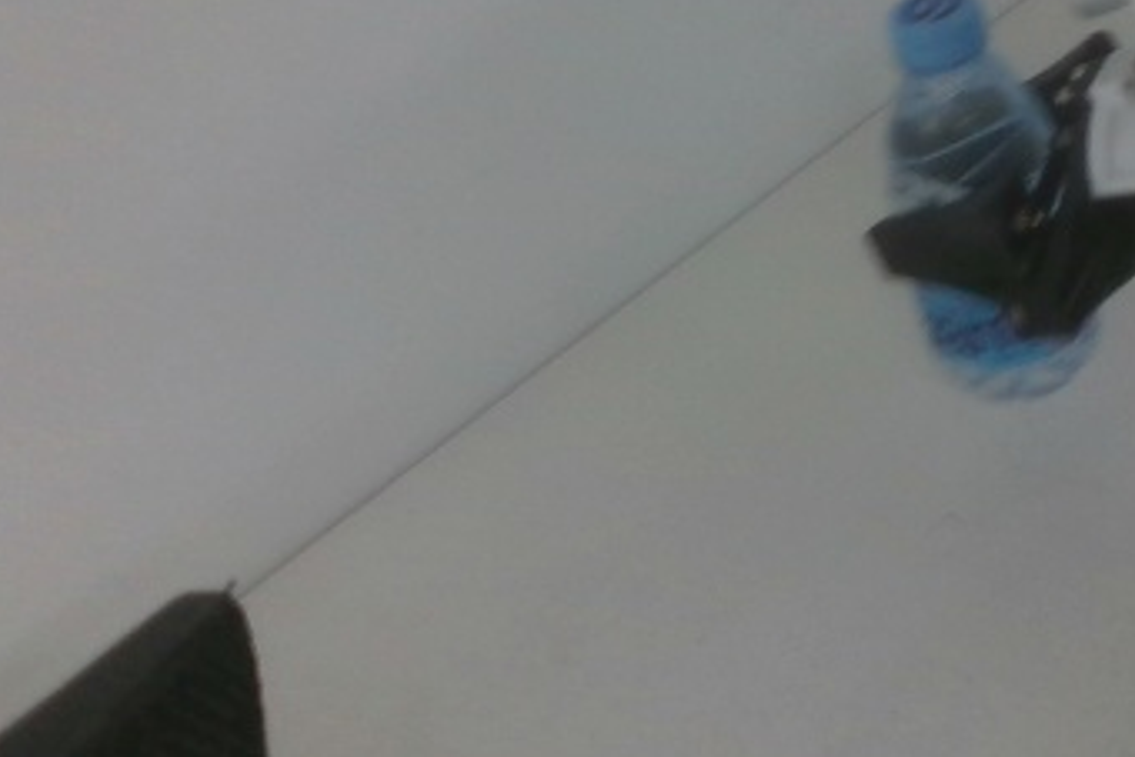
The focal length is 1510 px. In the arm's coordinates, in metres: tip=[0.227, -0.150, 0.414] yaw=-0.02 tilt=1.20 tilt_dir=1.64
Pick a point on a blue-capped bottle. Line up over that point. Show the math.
Blue-capped bottle: at (966, 115)
Going straight down, the gripper lands: below the picture
Offset right in the picture ≈ 0.042 m
Offset up in the picture ≈ 0.332 m
Picture right, in the arm's axes = (cos(yaw), sin(yaw)) = (cos(-0.02), sin(-0.02)) = (1.000, -0.020)
Picture up, in the arm's axes = (-sin(yaw), cos(yaw)) = (0.020, 1.000)
Move = offset right × picture right + offset up × picture up = 0.042 × (1.000, -0.020) + 0.332 × (0.020, 1.000) = (0.049, 0.331) m
Target = tip + move = (0.227, -0.150) + (0.049, 0.331) = (0.276, 0.181) m
Length of the move = √(0.049² + 0.331²) = 0.335 m
Lined up before moving (within 0.02 m)? 0.335 ≥ 0.02, so no
